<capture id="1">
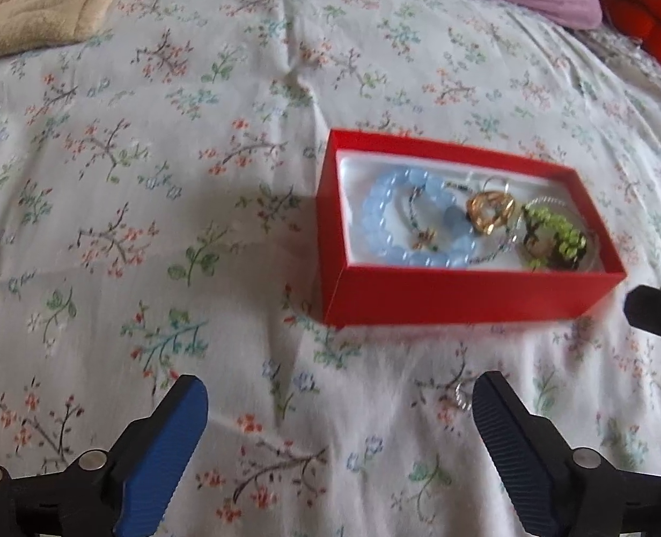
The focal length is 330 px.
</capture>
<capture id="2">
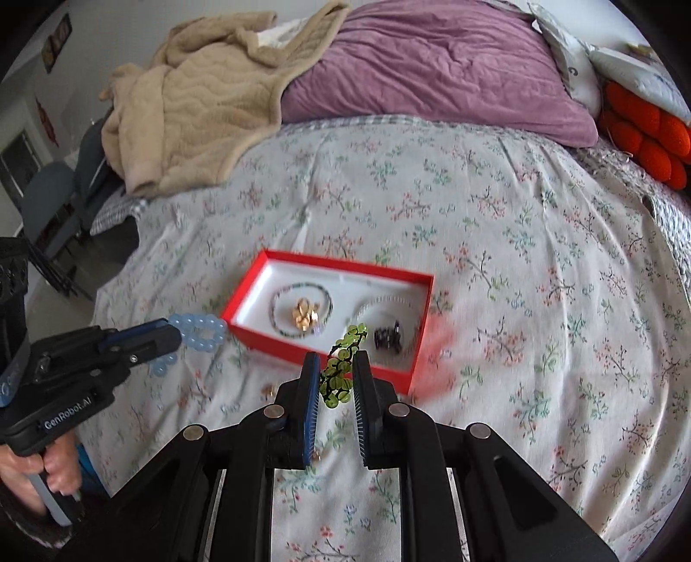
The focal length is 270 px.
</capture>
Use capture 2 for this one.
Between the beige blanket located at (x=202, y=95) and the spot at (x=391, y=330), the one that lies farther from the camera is the beige blanket located at (x=202, y=95).
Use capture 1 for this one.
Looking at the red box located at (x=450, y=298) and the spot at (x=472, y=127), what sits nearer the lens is the red box located at (x=450, y=298).
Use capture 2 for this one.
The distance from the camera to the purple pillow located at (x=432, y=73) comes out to 41.2 cm.
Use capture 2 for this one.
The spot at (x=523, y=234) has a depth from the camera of 27.7 cm.
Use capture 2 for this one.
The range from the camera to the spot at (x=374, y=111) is 49.7 cm.
